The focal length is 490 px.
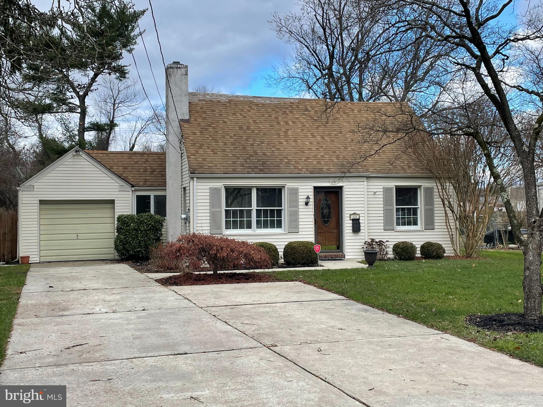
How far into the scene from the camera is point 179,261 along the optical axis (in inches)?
501

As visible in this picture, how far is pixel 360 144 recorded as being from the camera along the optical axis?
57.6 feet

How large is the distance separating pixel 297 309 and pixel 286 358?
112 inches

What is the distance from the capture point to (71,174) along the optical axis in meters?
17.0

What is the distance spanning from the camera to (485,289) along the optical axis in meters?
9.93

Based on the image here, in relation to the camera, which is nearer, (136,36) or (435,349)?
(435,349)

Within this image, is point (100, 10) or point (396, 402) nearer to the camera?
point (396, 402)

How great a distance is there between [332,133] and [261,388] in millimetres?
14383

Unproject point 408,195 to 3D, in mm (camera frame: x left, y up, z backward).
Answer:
(-4767, 291, -17203)

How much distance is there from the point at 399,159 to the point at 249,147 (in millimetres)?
5289

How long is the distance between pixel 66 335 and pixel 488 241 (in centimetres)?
2247

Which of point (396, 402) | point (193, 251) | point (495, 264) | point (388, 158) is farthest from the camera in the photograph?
point (388, 158)

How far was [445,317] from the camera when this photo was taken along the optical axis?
7414 mm

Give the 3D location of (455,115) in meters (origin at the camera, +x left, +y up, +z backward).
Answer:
(-4.01, 1.91, -10.74)

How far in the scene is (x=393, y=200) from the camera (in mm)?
16688

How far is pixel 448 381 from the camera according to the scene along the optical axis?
471 cm

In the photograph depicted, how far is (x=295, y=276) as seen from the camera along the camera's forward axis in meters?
12.3

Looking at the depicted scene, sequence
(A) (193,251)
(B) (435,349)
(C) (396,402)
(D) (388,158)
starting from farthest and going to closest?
(D) (388,158) > (A) (193,251) > (B) (435,349) > (C) (396,402)

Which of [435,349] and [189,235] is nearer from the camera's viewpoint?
[435,349]

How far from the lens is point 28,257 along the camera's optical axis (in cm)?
1645

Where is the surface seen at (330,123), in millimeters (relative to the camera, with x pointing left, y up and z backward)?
(-2206, 3023, -18562)

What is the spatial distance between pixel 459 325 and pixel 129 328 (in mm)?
4593

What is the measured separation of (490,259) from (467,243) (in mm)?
872
